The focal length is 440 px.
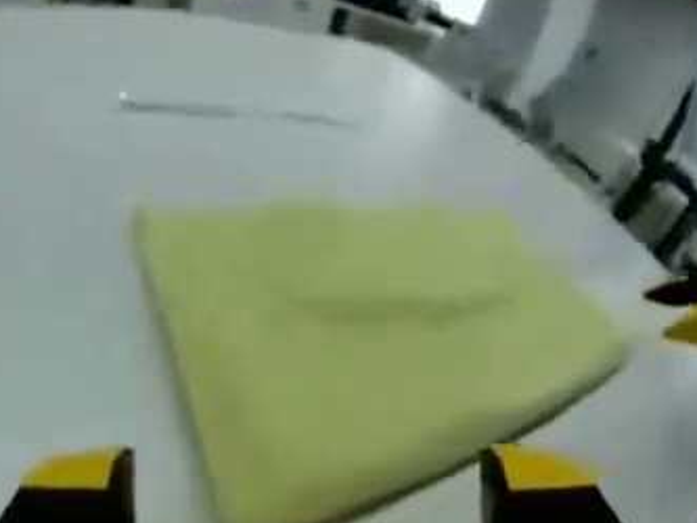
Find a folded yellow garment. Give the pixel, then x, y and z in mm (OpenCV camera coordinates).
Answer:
(361, 339), at (8, 45, 255)

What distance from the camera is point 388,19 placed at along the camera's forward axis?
8.133 ft

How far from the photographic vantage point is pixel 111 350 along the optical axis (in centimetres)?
19.0

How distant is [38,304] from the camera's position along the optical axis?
190 millimetres

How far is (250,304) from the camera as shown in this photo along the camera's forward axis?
242mm

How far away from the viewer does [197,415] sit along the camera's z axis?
18.1 cm

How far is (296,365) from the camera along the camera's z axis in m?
0.225

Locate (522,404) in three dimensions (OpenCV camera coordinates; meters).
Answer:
(0.112, 0.090, 0.259)

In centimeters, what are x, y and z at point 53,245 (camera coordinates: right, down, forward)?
(-17.5, -1.0, 22.4)

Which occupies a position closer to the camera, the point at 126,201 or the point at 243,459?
the point at 243,459

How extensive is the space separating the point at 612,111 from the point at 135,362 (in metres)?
4.966

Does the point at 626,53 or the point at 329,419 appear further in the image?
the point at 626,53

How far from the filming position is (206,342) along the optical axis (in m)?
0.214

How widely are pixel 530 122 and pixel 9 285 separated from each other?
363.0cm

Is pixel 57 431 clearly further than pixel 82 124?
No

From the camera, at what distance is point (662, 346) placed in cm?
39.5

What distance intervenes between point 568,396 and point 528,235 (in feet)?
0.743

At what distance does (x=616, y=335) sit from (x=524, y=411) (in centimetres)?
18.9
